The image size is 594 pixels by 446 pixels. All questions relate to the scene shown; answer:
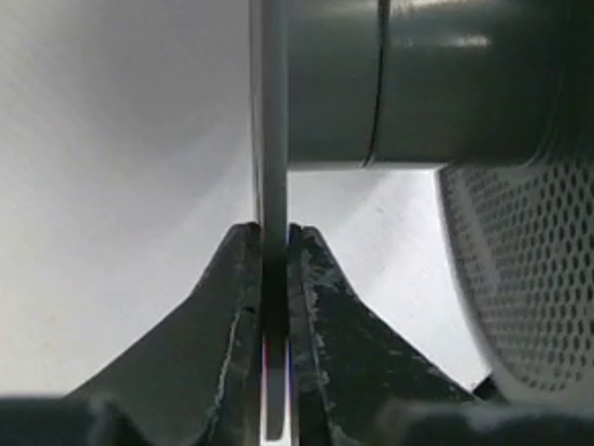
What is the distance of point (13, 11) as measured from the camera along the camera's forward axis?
0.300 metres

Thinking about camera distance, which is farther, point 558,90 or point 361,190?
point 361,190

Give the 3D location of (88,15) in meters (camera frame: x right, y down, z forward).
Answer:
(-0.073, -0.072, 0.302)

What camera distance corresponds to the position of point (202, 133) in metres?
0.319

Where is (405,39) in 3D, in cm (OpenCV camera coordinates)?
(2.1, -3.6, 16.9)

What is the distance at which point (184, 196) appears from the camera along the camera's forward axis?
32.7cm

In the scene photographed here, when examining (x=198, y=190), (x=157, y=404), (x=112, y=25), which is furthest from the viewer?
(x=198, y=190)

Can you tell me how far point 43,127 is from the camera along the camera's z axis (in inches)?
12.36

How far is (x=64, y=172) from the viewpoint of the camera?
320 mm

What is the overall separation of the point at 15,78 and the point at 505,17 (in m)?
0.197

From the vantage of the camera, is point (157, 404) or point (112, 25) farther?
point (112, 25)

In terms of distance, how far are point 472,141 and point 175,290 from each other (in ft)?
0.588

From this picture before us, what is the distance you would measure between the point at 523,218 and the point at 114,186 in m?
0.176

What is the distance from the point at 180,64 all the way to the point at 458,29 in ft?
0.523

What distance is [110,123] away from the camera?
31.5 centimetres

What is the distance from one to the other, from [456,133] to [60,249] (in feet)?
0.630

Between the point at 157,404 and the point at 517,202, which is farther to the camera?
the point at 517,202

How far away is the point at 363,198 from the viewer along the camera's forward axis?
33.2cm

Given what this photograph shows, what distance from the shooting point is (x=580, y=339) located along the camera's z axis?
0.544 ft

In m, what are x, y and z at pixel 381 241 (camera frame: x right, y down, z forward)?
(0.032, 0.006, 0.338)

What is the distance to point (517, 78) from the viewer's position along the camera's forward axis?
0.174m

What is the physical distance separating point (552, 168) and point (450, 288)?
17.2 centimetres

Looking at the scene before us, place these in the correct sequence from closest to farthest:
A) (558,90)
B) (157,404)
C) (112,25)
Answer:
(157,404)
(558,90)
(112,25)
